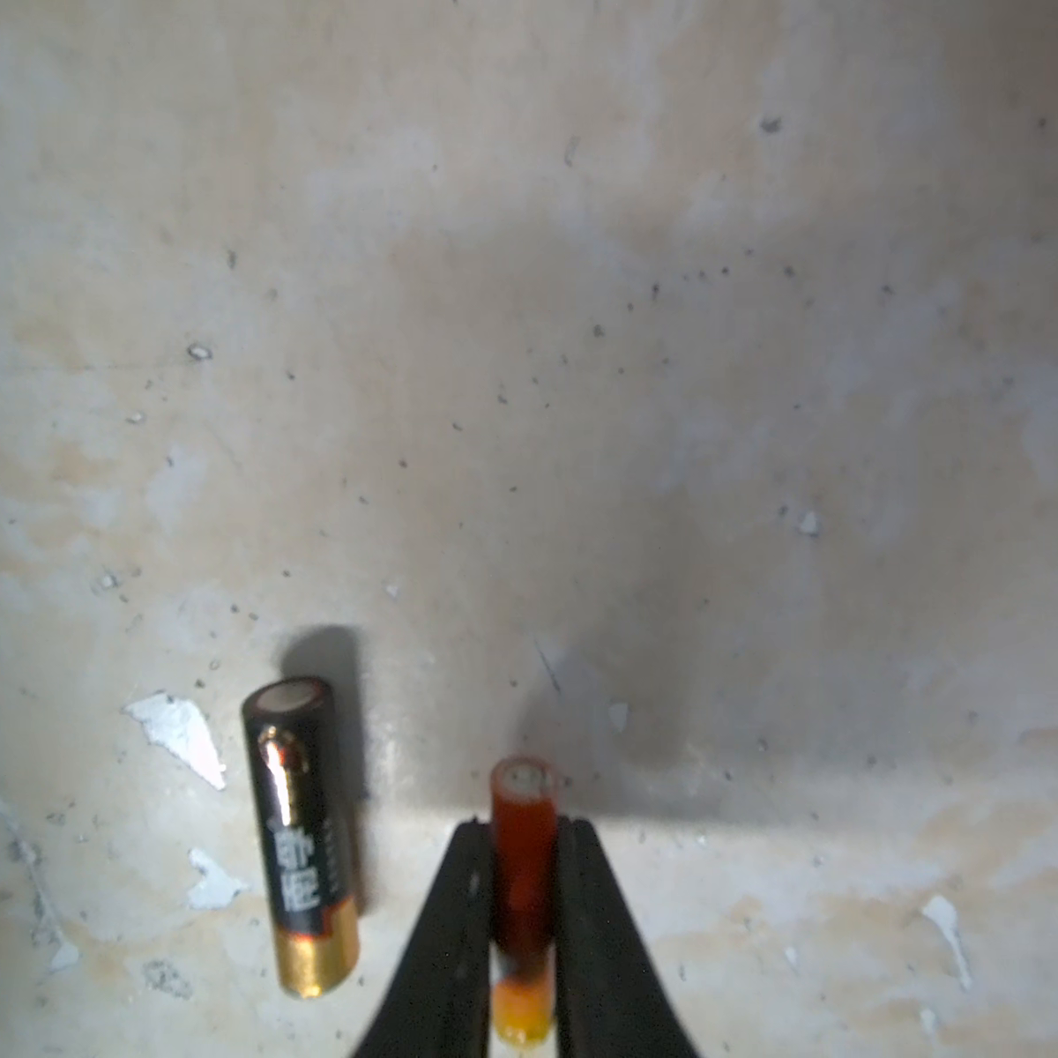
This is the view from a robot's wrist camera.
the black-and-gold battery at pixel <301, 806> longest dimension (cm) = 5.0
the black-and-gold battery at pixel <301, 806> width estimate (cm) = 1.4
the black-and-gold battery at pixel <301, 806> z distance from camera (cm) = 9.2
